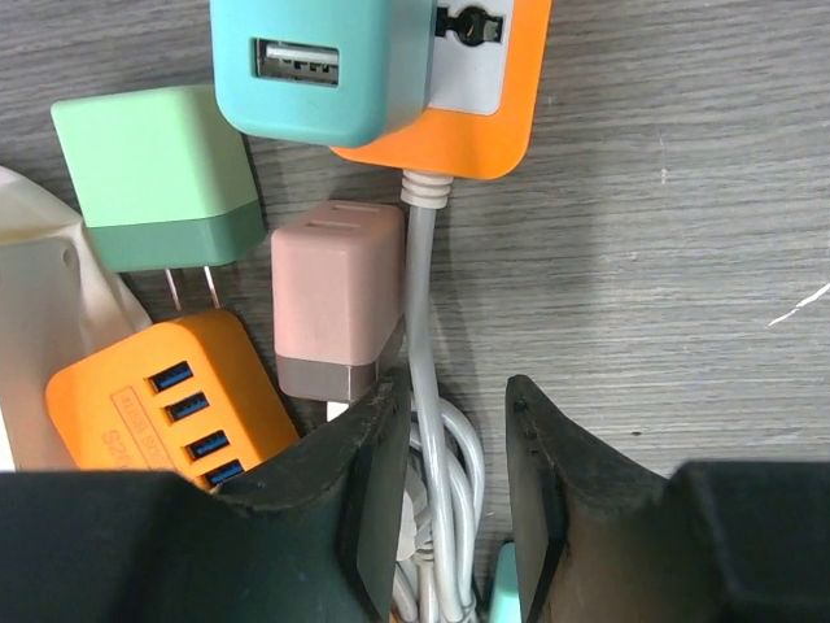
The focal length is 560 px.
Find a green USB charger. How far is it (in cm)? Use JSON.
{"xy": [153, 146], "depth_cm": 13.8}
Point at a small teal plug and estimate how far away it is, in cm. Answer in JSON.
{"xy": [320, 61], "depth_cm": 7.8}
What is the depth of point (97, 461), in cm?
15.6
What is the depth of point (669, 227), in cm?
15.5
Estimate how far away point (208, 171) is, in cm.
14.1
